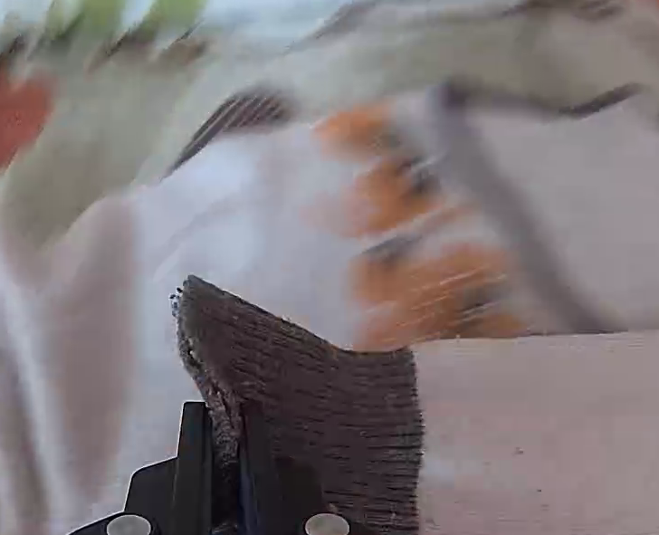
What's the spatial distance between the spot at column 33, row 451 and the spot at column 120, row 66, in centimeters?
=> Estimated: 22.4 cm.
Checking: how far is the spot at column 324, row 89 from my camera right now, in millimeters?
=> It's 276 mm away.
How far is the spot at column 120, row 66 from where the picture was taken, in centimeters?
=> 30.1 cm, roughly.
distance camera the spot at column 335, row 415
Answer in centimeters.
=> It's roughly 14.6 cm from the lens.
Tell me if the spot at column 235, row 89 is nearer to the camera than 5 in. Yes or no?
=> No
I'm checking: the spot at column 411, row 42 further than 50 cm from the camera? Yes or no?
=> No
